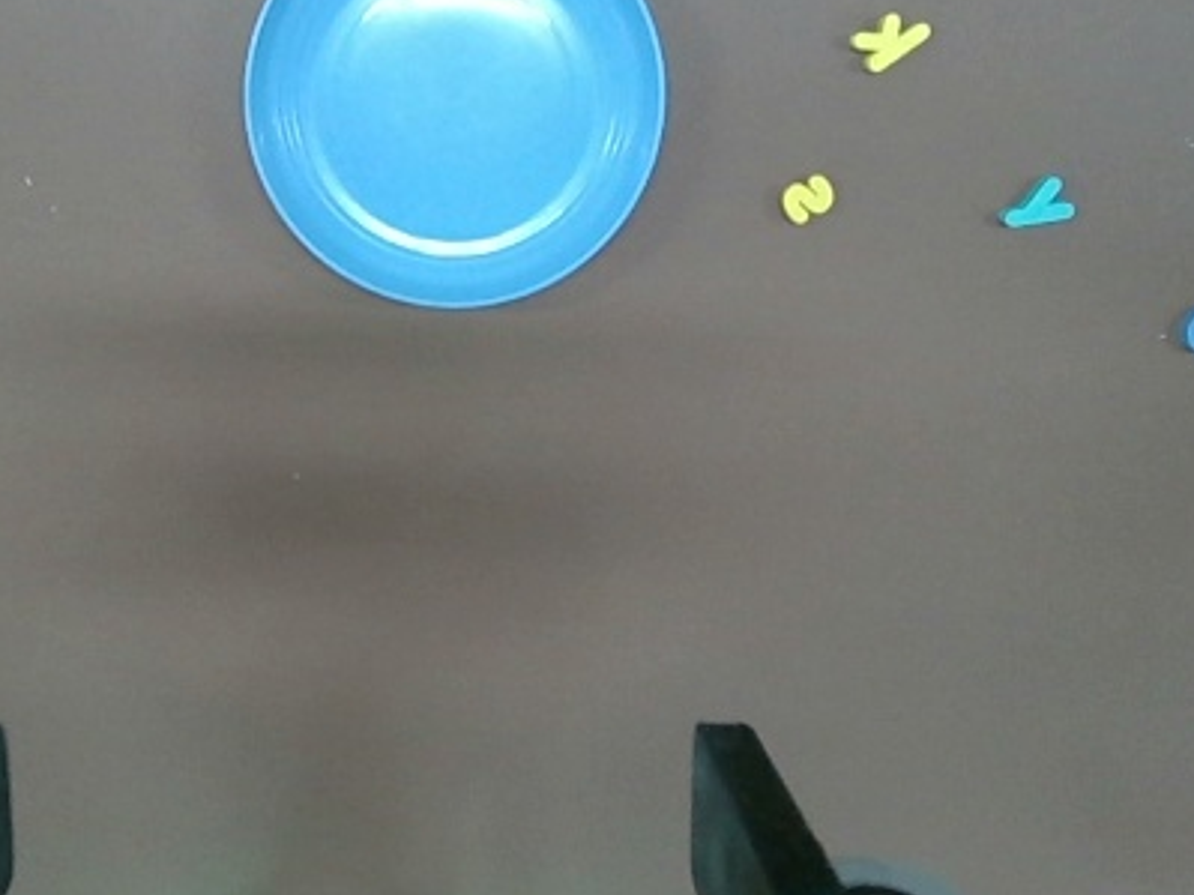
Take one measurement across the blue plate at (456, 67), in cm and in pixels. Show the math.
True size ≈ 19.6 cm
Opposite edges: (246, 95), (662, 95)
Size in pixels = 662 − 246 = 416 px
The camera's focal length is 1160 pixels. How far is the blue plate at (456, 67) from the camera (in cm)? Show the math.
Distance = focal length × true size / size in pixels = 1160 × 19.6 / 416 = 54.7 cm
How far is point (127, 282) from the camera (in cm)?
58.7
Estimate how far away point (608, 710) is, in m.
0.642
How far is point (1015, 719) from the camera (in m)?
0.645
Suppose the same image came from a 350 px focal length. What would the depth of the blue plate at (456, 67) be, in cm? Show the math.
Distance = focal length × true size / size in pixels = 350 × 19.6 / 416 = 16.5 cm
